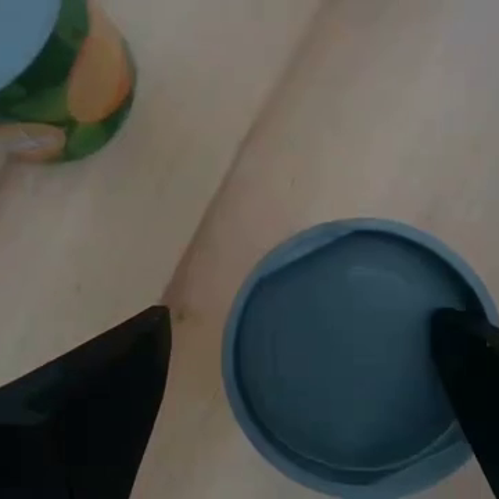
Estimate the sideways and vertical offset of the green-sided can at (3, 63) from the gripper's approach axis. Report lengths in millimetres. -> left by 78 mm and up by 63 mm
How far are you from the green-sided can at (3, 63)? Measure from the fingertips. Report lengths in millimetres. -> 104 mm
